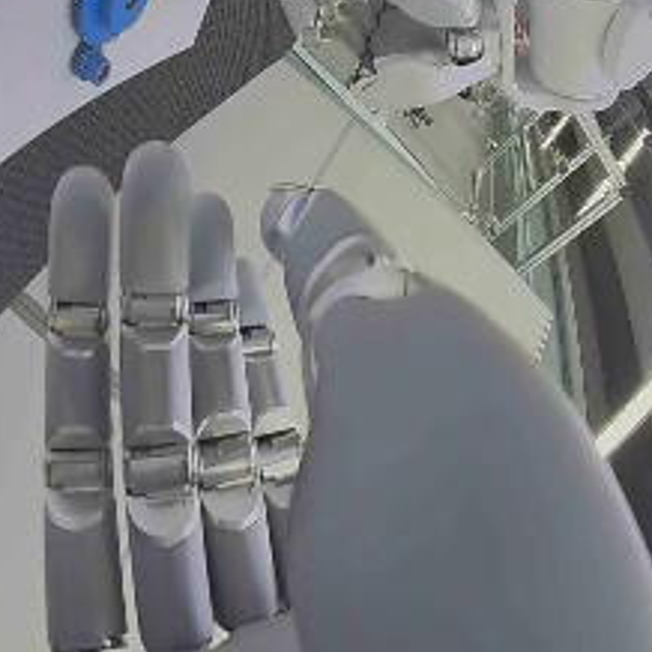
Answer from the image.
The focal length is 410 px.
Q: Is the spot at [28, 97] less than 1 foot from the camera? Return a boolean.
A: True
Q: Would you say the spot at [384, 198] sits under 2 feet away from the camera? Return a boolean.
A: False
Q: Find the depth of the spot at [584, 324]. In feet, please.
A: Roughly 8.2 feet from the viewpoint.
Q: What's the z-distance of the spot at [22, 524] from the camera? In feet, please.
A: I'd say 2.1 feet.
